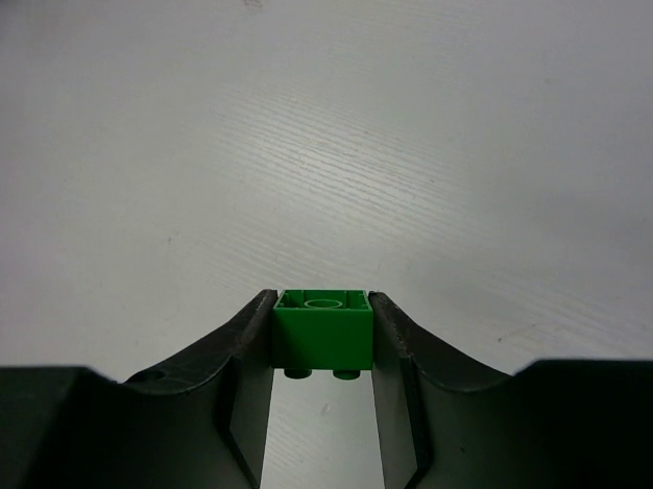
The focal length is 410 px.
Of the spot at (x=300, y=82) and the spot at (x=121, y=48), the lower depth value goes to the spot at (x=300, y=82).
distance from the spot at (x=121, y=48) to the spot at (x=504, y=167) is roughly 0.286 meters
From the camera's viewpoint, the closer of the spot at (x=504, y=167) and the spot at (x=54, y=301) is the spot at (x=504, y=167).
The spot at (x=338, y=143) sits 0.246 meters from the camera.
